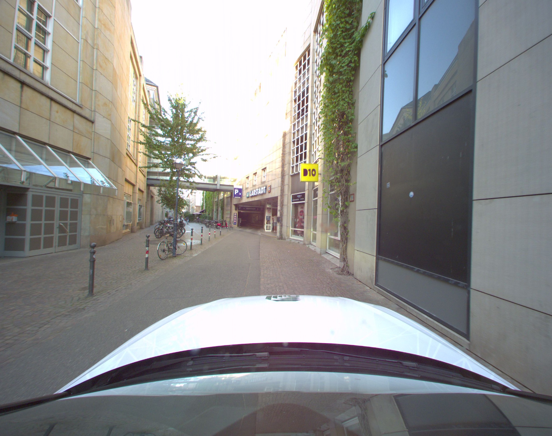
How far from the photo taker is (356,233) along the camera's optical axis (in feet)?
17.5

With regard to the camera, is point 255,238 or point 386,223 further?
point 255,238

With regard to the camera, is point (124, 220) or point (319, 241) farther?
point (124, 220)

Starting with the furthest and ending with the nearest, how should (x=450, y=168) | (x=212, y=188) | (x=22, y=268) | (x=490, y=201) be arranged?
(x=212, y=188)
(x=22, y=268)
(x=450, y=168)
(x=490, y=201)

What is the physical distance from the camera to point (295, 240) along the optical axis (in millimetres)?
14026

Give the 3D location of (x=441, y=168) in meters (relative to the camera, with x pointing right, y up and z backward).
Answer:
(2.23, 0.66, -2.85)

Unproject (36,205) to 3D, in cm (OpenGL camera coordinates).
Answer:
(-841, 40, -713)

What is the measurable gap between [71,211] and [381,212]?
453 inches

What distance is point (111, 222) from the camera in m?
10.7

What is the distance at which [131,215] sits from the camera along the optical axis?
53.0ft

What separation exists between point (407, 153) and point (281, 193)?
11.9 metres

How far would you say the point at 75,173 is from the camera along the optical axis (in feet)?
24.5

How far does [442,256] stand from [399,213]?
1.08 meters

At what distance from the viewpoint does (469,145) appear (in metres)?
2.43

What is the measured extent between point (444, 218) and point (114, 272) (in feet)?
25.0

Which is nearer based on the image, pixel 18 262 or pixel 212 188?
pixel 18 262

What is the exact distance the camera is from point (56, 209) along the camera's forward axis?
25.8 ft

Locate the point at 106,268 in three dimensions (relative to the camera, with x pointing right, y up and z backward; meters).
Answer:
(-5.15, -1.53, -6.12)

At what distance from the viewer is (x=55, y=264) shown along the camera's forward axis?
20.6 feet

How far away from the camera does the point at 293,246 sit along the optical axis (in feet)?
37.5

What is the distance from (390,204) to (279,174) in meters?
12.5

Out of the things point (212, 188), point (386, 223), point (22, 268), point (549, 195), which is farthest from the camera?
point (212, 188)

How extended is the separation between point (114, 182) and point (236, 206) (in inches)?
703
